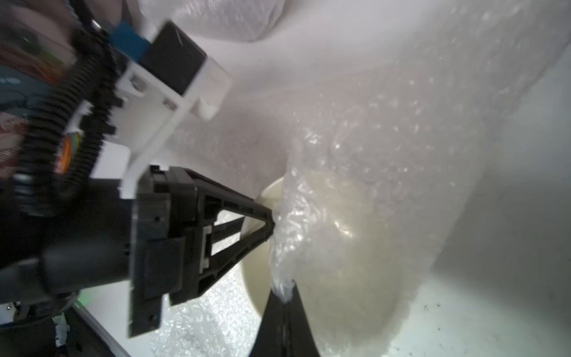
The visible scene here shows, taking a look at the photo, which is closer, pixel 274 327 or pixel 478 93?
pixel 274 327

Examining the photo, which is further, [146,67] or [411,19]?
[411,19]

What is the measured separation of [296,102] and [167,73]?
0.141 m

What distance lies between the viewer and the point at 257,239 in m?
0.157

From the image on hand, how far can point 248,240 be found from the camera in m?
0.152

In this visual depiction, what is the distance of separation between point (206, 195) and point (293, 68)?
184 millimetres

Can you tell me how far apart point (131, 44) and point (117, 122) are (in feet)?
0.133

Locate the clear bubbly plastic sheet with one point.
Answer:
(386,139)

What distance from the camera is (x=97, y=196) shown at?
0.103 meters

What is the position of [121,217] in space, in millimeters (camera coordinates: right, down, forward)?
(-84, 19, 104)

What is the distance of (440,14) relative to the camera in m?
0.195

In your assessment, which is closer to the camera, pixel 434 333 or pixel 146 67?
pixel 146 67

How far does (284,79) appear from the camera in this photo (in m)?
0.236

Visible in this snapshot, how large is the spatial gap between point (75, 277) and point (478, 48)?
32.6 centimetres

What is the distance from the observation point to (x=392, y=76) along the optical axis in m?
0.199

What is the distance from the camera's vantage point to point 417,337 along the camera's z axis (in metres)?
0.163

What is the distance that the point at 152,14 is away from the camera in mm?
191

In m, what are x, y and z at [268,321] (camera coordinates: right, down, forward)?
(-0.005, 0.047, 0.069)
